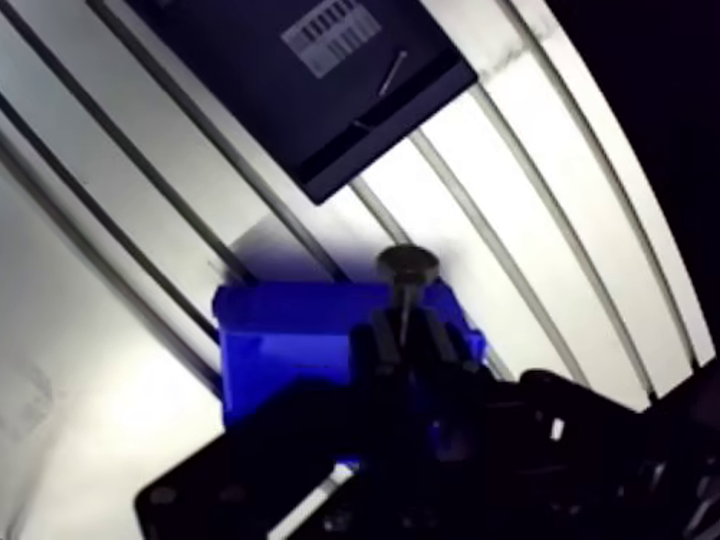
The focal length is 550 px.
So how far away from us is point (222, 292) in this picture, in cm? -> 34.9 centimeters
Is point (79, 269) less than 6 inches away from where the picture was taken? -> no
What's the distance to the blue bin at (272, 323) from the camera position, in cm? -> 32.1 centimeters
